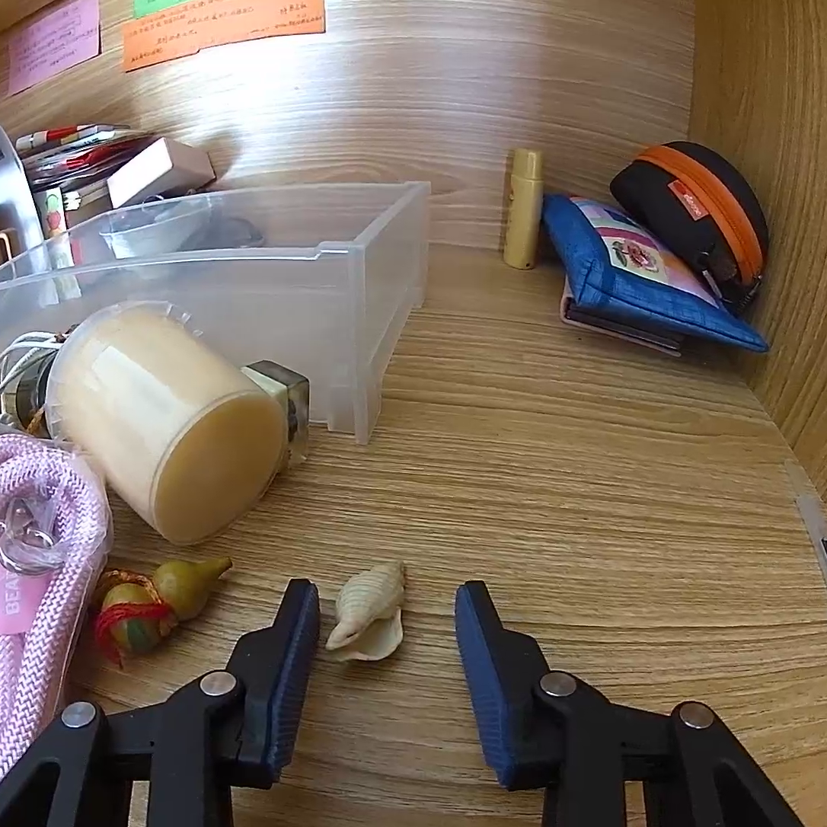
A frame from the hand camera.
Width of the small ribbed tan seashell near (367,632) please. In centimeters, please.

Approx. 1.8 cm.

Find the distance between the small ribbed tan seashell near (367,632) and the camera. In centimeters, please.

Approx. 11.8 cm.

